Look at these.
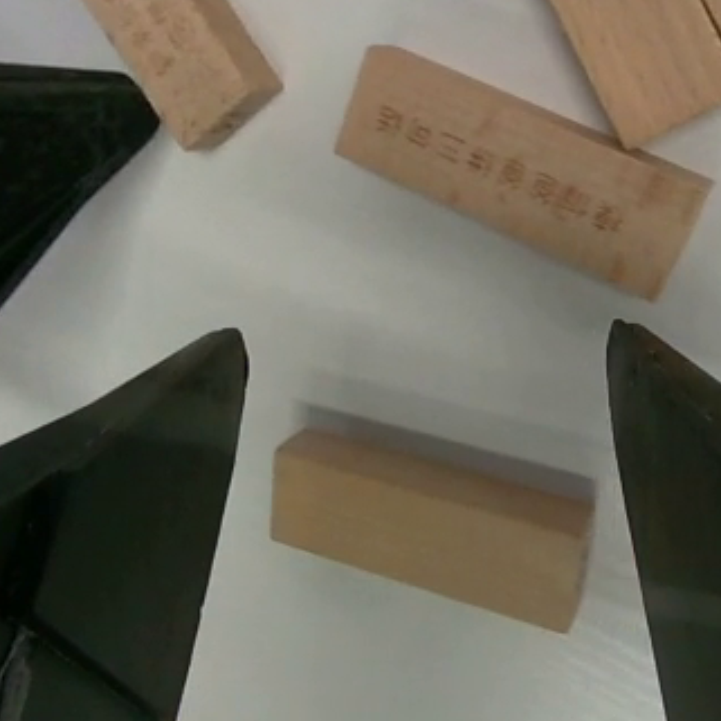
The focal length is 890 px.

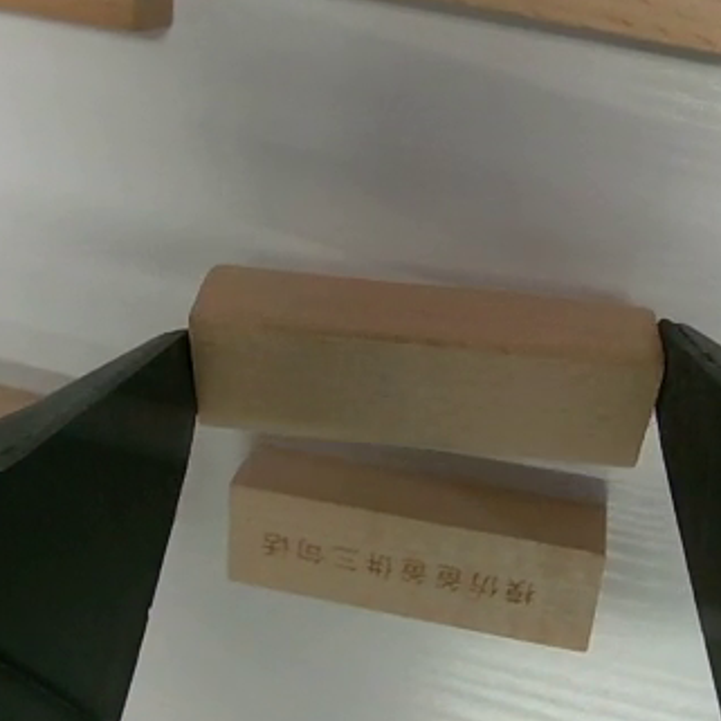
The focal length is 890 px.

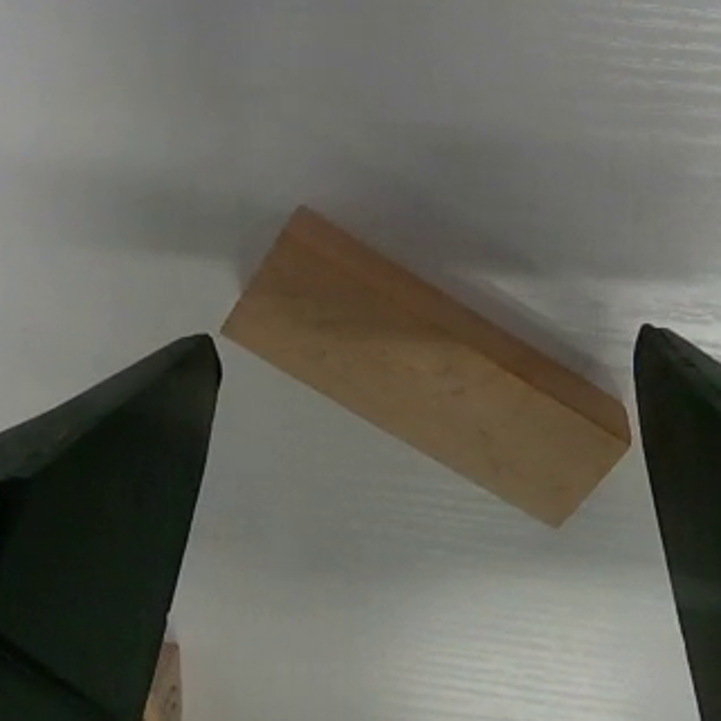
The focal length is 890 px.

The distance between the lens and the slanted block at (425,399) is 16.3 cm.
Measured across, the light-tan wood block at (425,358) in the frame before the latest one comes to 2.7 cm.
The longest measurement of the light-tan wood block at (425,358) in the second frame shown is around 7.5 cm.
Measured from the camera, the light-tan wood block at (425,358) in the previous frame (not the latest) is 13.9 cm away.
